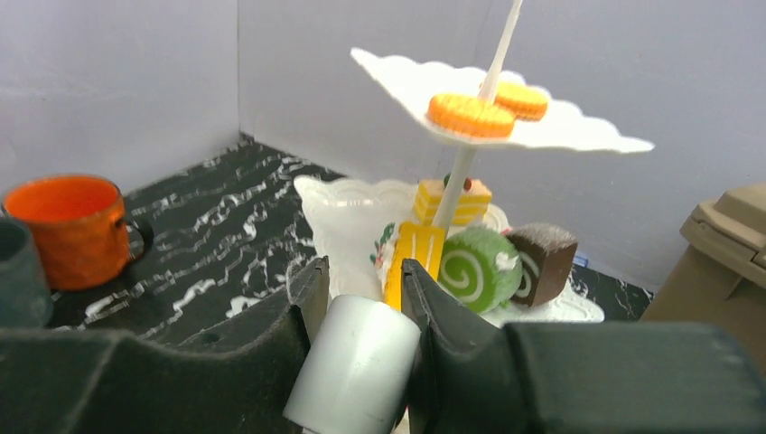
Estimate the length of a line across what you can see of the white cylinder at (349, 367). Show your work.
True span ≈ 2.3 cm
Endpoints: (309, 351), (405, 390)
Span in the image = √((405 - 309)² + (390 - 351)²) = 104 px
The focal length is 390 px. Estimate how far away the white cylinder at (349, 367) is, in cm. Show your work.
Depth = focal length · true span / span in the image = 390 · 2.3 / 104 = 8.6 cm
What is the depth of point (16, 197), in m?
0.355
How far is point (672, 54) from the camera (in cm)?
48.5
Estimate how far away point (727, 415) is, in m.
0.029
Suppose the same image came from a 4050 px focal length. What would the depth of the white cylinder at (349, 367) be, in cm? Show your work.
Depth = focal length · true span / span in the image = 4050 · 2.3 / 104 = 89.6 cm
